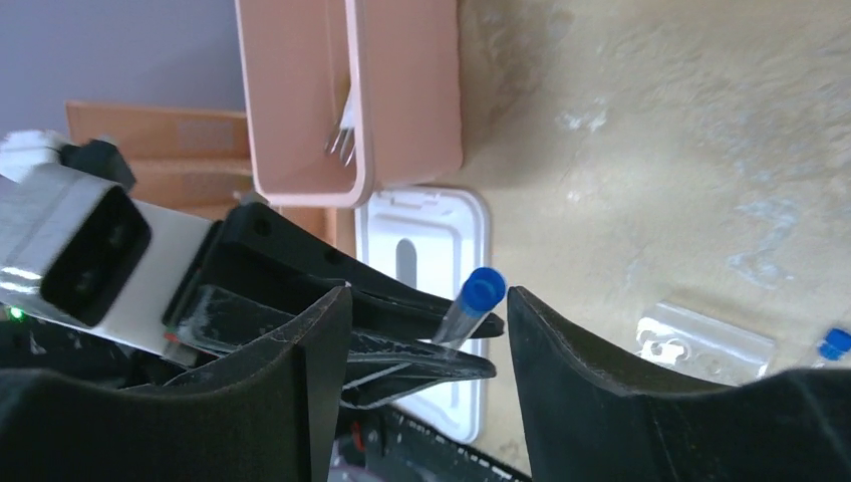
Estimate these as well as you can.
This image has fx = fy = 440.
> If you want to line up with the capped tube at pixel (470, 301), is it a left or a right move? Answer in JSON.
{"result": "right"}
